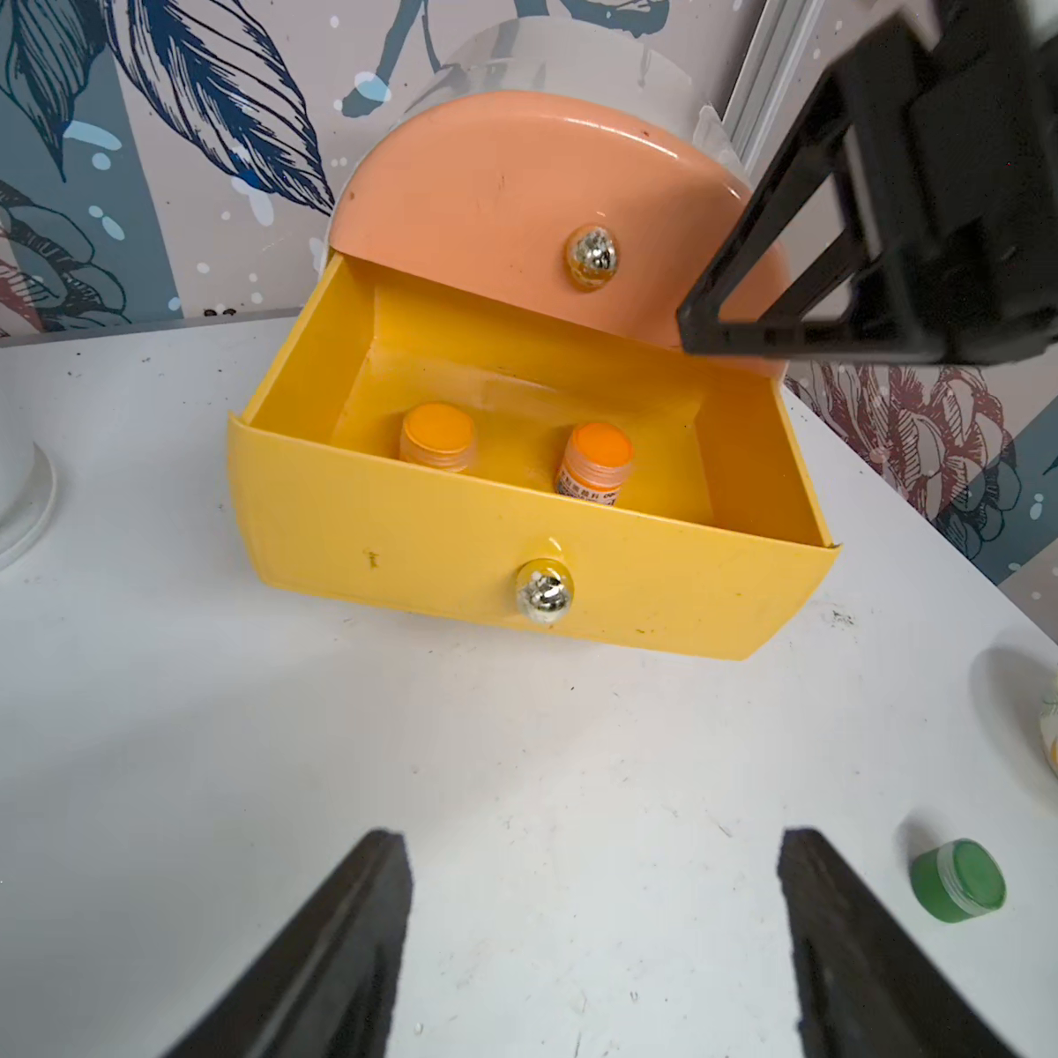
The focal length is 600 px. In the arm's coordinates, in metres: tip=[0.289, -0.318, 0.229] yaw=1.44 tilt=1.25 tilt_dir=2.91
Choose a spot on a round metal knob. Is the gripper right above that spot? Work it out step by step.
Round metal knob: at (540, 582)
Where the gripper would land: (443, 1021)
Gap right in the image ≈ 0.000 m
Gap up in the image ≈ 0.107 m
Image right, in the arm's axes = (cos(yaw), sin(yaw)) = (cos(1.44), sin(1.44)) = (0.130, 0.991)
Image up, in the arm's axes = (-sin(yaw), cos(yaw)) = (-0.991, 0.130)
Move = gap right × image right + gap up × image up = 0.000 × (0.130, 0.991) + 0.107 × (-0.991, 0.130) = (-0.106, 0.014) m
New position = tip + move = (0.289, -0.318) + (-0.106, 0.014) = (0.183, -0.304) m
Length of the move = √((-0.106)² + 0.014²) = 0.107 m
Lined up (within 0.02 m)? 0.107 ≥ 0.02, so no
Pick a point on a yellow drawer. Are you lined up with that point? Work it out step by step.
Yellow drawer: at (699, 563)
Where the gripper would land: (443, 1021)
Gap right in the image ≈ 0.060 m
Gap up in the image ≈ 0.119 m
Image right, in the arm's axes = (cos(yaw), sin(yaw)) = (cos(1.44), sin(1.44)) = (0.130, 0.991)
Image up, in the arm's axes = (-sin(yaw), cos(yaw)) = (-0.991, 0.130)
Move = gap right × image right + gap up × image up = 0.060 × (0.130, 0.991) + 0.119 × (-0.991, 0.130) = (-0.110, 0.075) m
New position = tip + move = (0.289, -0.318) + (-0.110, 0.075) = (0.179, -0.243) m
Length of the move = √((-0.110)² + 0.075²) = 0.133 m
Lined up (within 0.02 m)? 0.133 ≥ 0.02, so no
